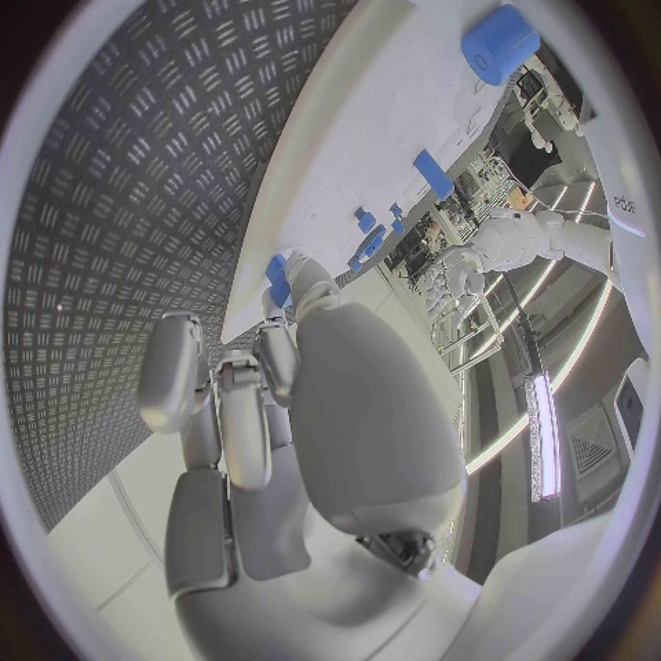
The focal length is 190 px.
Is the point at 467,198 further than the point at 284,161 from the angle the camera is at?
Yes

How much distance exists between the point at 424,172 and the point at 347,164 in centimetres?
9.3

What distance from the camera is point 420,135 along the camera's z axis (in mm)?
96

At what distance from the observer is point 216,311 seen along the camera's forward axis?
0.14m

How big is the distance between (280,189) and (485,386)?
3346 millimetres

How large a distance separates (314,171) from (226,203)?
4.2cm

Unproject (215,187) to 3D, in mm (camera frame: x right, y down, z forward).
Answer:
(-44, -47, 60)

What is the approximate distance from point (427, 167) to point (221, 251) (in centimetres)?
16.6

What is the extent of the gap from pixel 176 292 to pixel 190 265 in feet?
0.06

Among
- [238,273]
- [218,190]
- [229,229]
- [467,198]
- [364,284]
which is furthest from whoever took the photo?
[364,284]

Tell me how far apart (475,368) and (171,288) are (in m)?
3.55

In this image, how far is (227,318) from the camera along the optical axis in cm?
14.6

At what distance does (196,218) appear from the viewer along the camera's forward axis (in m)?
0.06

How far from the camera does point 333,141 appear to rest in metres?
0.06

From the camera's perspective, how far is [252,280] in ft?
0.41

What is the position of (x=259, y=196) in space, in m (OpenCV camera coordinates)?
(-0.031, -0.053, 0.079)

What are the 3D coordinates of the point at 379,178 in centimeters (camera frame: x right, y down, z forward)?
(4.1, -9.2, 11.9)

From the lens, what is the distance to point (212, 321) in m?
0.14

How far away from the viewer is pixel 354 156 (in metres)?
0.08

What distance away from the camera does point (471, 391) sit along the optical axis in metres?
2.31

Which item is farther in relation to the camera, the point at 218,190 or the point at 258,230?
the point at 258,230

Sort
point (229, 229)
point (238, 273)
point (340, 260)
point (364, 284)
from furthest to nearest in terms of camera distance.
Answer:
point (364, 284), point (340, 260), point (238, 273), point (229, 229)

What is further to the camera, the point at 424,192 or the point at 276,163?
the point at 424,192
